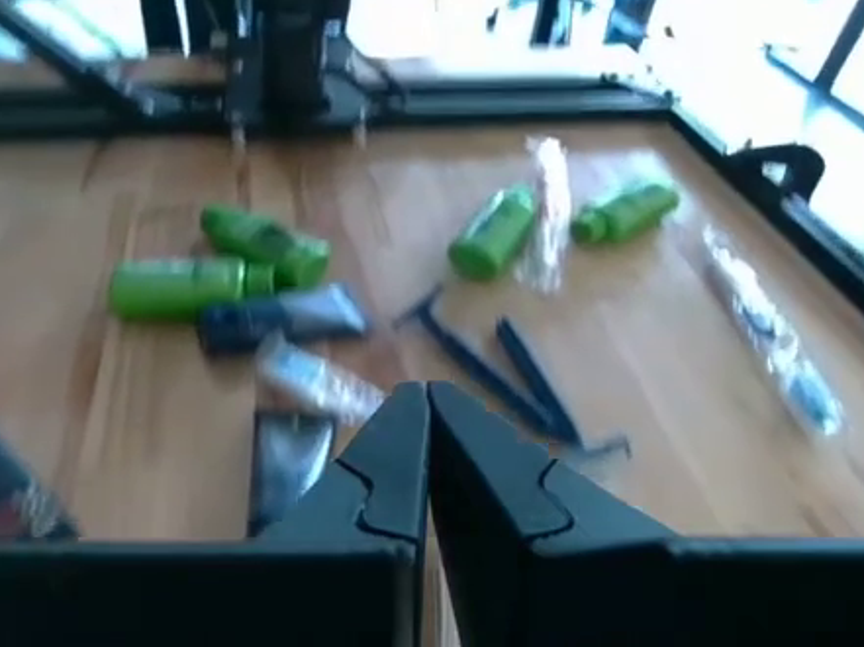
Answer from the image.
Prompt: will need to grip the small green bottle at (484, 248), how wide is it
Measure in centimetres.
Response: Approximately 4.2cm.

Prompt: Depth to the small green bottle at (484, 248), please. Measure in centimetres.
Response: Somewhere near 42.2cm.

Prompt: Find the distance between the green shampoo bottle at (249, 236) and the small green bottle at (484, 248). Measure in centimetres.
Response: About 15.6cm apart.

